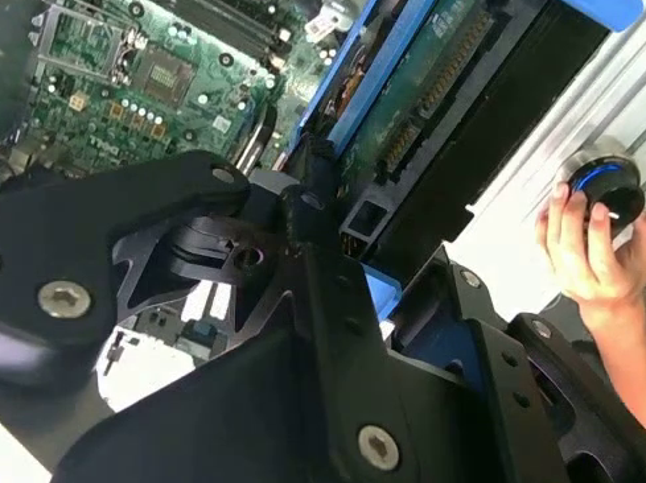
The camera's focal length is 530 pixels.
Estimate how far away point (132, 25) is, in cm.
39.4
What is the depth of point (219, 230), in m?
0.105
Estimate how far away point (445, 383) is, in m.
0.089
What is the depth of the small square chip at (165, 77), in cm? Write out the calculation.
Physical span ≈ 4.1 cm
Edges: (139, 66), (187, 87)
Span in the image = √((187 − 139)² + (87 − 66)²) = 52 px
Distance from the camera = focal length × physical span / span in the image = 530 × 4.1 / 52 = 41.8 cm
